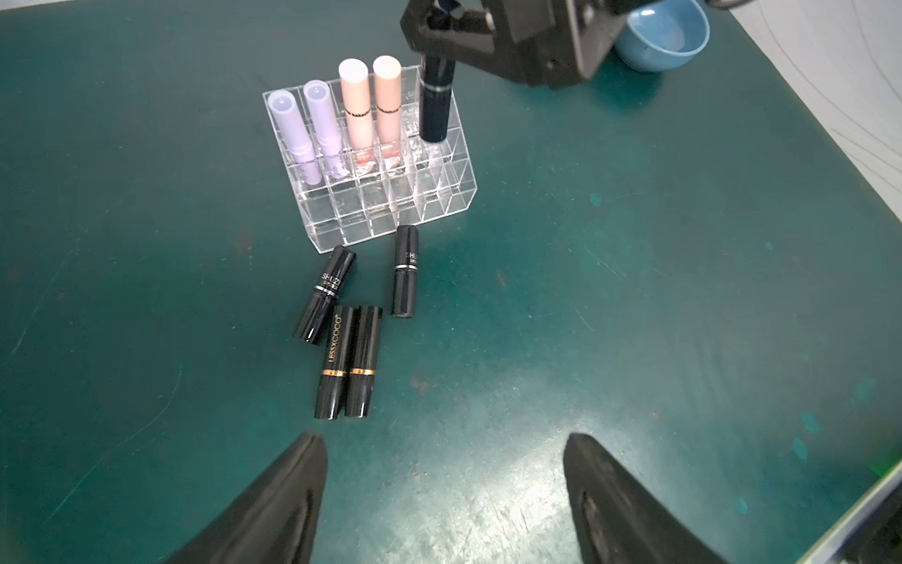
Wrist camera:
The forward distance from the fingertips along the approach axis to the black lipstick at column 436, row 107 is 13.0 cm.
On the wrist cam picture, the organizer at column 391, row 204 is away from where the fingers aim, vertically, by 1.1 cm up.
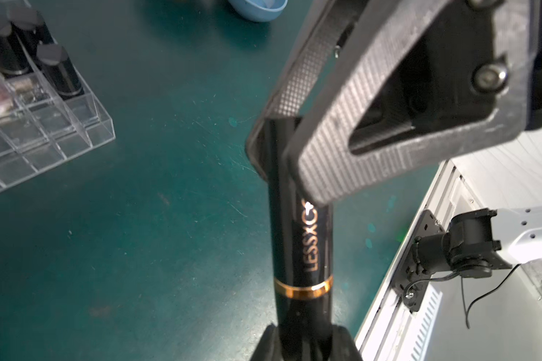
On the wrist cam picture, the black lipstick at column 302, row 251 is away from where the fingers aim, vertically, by 4.0 cm up.
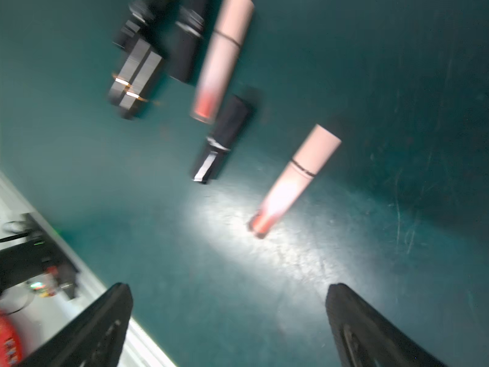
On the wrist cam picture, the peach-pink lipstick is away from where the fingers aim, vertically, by 1.9 cm up.
